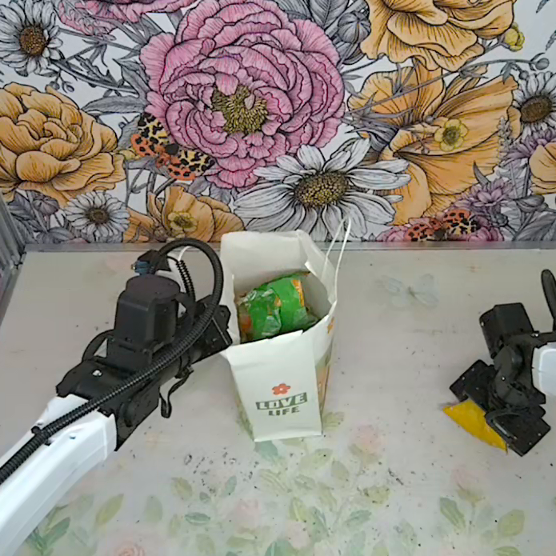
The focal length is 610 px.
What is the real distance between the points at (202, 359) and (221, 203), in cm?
52.7
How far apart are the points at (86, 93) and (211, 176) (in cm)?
26.1
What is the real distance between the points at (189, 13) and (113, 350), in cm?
56.7
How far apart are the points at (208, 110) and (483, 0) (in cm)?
46.2
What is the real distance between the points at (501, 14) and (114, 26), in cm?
58.9
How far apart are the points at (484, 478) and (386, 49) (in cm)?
68.6
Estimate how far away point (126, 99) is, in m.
1.028
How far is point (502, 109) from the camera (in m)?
1.045
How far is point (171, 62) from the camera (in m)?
0.977
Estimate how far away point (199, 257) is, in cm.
66.6
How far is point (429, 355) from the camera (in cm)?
108.7
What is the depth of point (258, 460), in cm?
94.6
